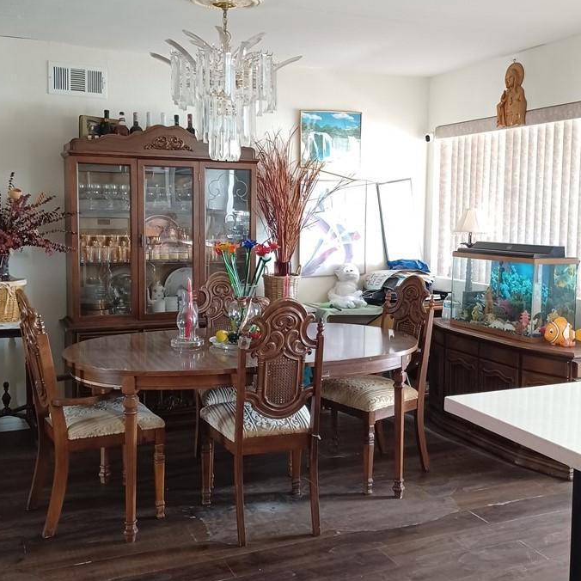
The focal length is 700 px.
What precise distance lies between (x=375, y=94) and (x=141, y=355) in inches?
123

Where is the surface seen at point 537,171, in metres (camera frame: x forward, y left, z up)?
(4.52, -1.60, 0.77)

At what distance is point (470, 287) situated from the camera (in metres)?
4.67

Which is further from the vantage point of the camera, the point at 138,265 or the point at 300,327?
the point at 138,265

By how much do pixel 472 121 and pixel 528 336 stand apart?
180 centimetres

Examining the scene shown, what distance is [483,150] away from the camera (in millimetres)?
5025

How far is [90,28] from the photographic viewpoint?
405cm

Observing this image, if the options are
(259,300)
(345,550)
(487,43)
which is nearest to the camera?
(345,550)

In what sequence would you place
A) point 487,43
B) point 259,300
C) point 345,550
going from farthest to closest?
point 487,43 → point 259,300 → point 345,550

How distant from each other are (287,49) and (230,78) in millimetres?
1369

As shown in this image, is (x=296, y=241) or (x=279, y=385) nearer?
(x=279, y=385)

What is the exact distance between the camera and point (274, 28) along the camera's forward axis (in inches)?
158

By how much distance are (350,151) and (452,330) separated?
1640 mm

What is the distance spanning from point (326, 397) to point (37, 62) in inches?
108

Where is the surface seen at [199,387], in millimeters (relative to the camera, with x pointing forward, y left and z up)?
(3020, 387, -413)

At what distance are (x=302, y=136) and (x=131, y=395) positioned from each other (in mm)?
2797

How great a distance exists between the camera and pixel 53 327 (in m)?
4.59

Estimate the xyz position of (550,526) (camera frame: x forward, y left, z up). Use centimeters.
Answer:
(313, -116, -105)

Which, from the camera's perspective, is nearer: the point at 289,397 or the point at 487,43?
the point at 289,397

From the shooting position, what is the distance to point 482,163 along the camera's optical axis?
504 centimetres

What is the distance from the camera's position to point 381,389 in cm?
363

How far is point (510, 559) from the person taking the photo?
2.85 m

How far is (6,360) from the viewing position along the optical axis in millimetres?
4509
